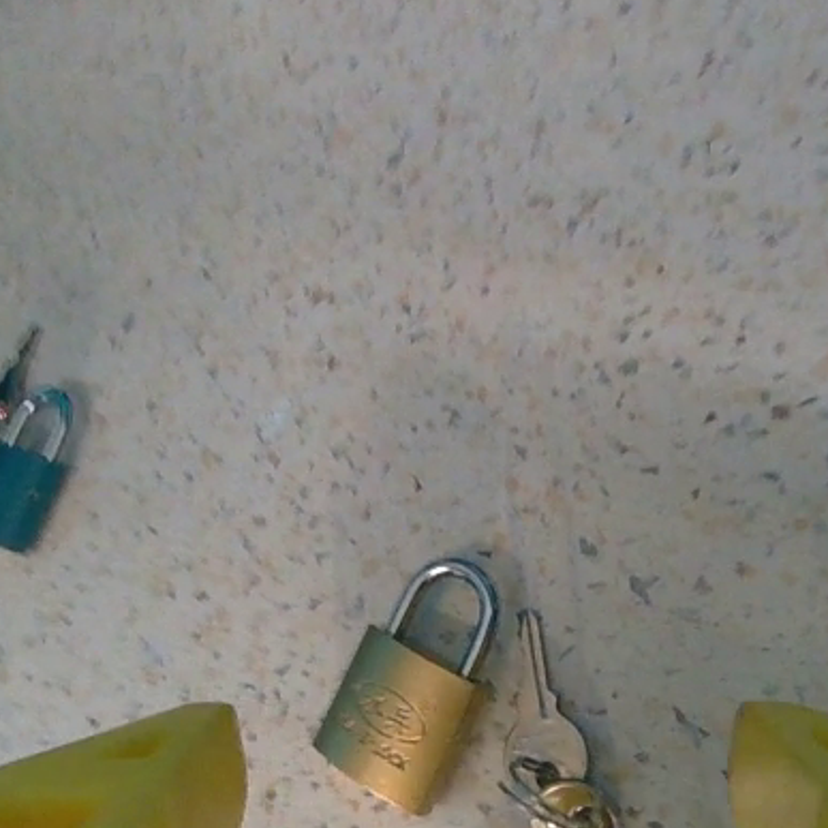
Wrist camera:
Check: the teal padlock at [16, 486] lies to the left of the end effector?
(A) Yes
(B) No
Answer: (A)
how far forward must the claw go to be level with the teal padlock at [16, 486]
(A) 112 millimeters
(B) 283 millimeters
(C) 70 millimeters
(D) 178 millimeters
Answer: (A)
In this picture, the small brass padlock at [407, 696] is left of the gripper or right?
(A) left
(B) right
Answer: (A)
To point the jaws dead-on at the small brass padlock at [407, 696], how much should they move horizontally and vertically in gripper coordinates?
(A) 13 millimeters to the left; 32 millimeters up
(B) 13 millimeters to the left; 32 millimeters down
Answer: (B)
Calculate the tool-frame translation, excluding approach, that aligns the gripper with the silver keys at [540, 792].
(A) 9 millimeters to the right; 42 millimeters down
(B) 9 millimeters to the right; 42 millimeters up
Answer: (A)
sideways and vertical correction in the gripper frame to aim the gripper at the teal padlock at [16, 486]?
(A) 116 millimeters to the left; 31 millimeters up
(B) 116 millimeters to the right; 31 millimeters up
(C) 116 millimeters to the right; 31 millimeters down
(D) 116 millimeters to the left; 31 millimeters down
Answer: (D)
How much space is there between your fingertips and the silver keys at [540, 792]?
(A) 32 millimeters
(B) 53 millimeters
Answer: (B)
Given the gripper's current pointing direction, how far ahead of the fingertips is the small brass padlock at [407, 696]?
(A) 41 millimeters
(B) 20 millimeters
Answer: (A)
